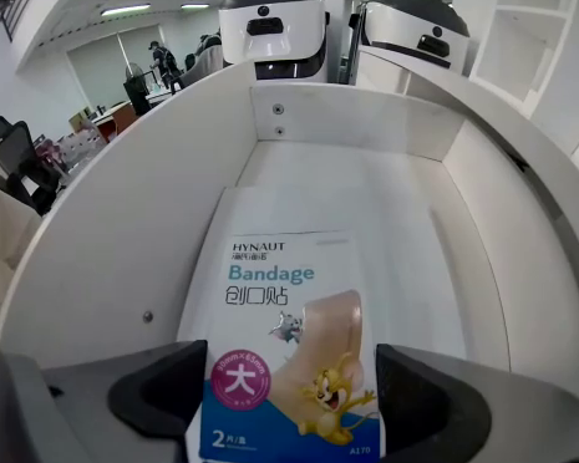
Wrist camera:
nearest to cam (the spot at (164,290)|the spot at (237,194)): The spot at (164,290).
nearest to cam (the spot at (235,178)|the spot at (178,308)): The spot at (178,308).
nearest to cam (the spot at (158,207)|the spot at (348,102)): The spot at (158,207).
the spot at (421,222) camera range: 166 millimetres.
